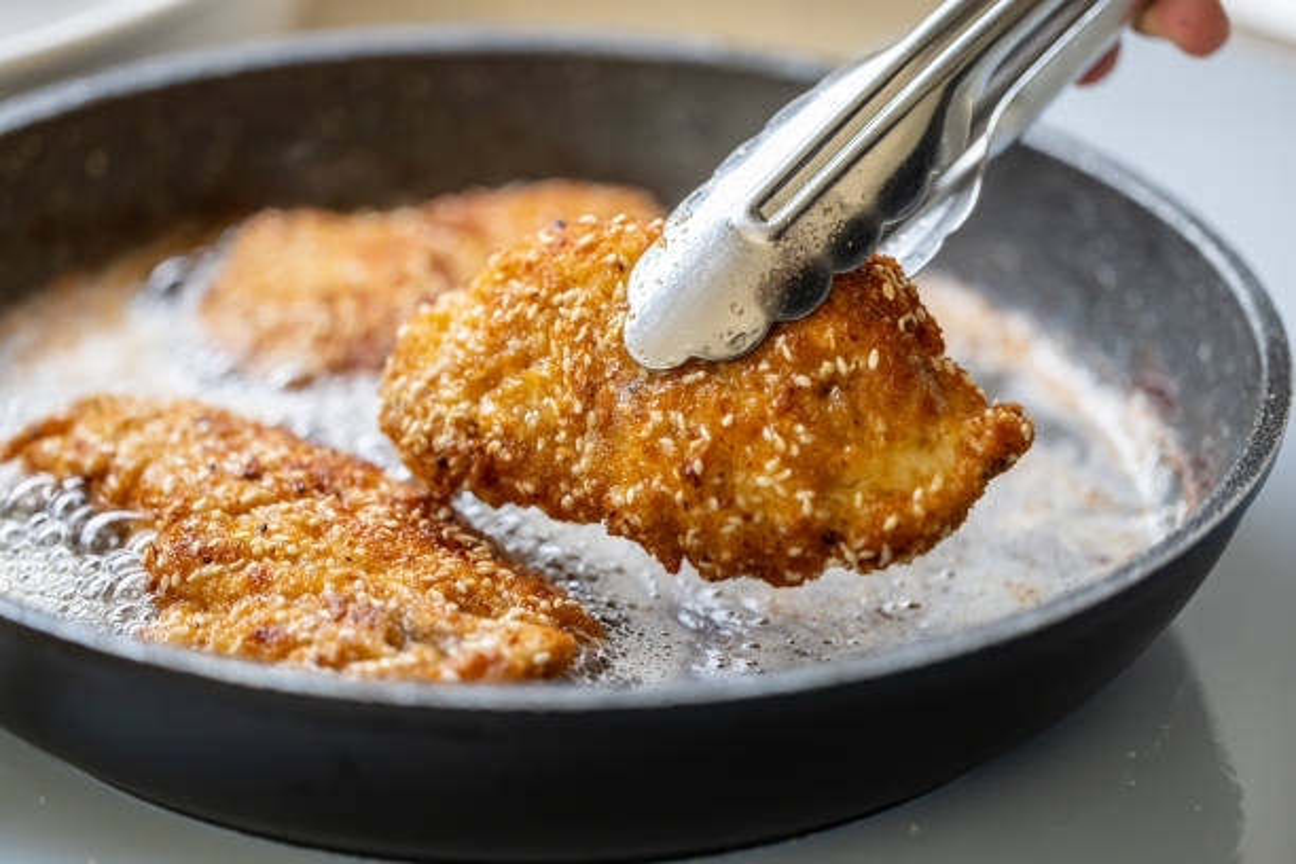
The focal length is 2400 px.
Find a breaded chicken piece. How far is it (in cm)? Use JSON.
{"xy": [699, 424], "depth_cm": 46.6}
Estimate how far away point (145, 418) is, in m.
0.549
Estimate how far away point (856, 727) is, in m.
0.433
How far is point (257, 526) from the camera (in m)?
0.499
